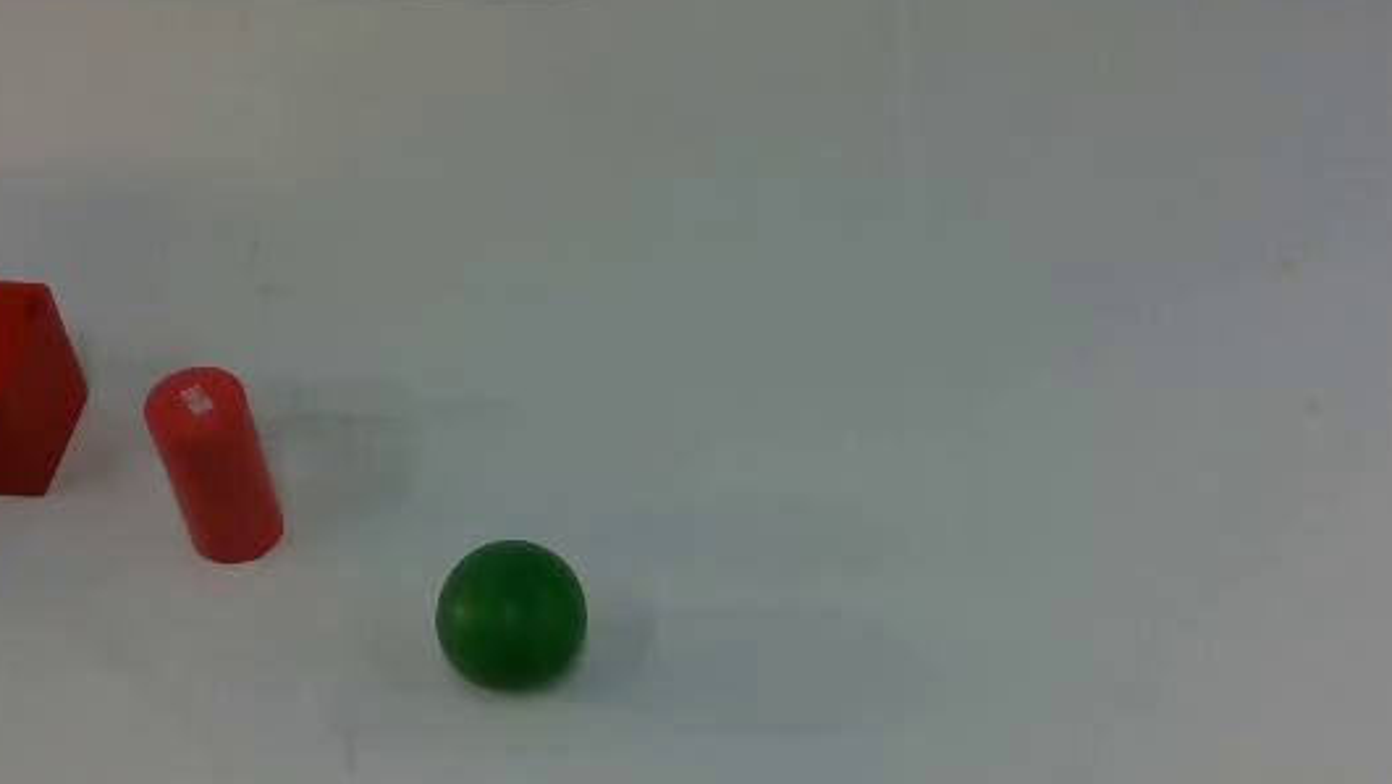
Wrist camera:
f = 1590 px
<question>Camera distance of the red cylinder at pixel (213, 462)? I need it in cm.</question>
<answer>46.9 centimeters</answer>
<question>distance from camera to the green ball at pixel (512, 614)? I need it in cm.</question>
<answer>45.0 centimeters</answer>
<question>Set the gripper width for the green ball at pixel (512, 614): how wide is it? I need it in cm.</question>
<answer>4.3 centimeters</answer>
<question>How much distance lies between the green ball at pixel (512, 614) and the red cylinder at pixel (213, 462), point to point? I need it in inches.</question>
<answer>4.0 inches</answer>
